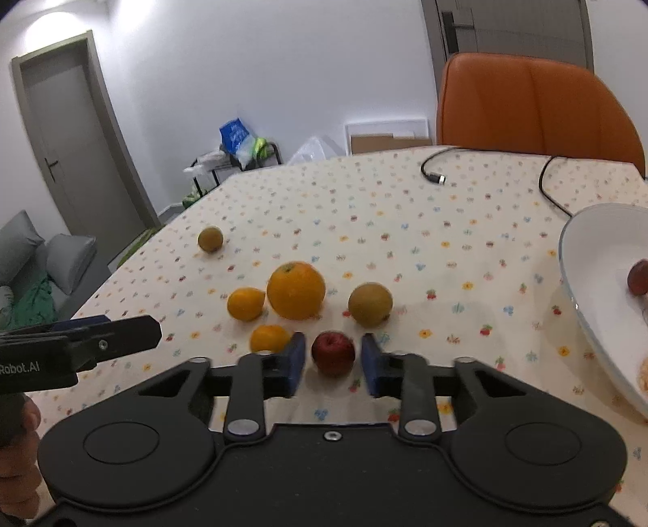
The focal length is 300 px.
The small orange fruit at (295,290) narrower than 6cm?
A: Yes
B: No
A
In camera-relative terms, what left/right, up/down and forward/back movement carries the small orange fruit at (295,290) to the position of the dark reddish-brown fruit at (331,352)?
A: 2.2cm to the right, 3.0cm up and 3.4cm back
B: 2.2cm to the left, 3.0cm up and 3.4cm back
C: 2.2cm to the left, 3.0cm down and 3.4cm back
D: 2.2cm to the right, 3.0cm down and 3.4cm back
D
